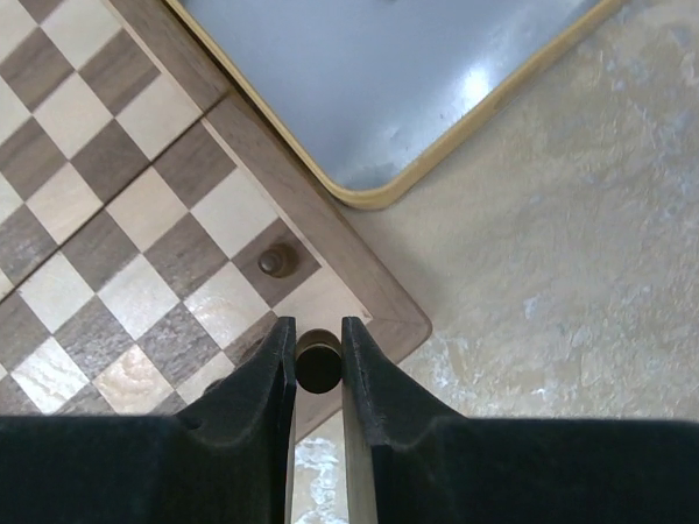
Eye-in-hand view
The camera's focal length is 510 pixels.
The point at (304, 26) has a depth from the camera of 253 millimeters.
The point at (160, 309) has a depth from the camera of 234 millimeters.
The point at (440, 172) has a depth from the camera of 252 millimeters.
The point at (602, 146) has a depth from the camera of 248 millimeters.
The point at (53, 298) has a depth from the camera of 236 millimeters.
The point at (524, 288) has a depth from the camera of 251 millimeters.
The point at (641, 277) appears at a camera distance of 248 millimeters.
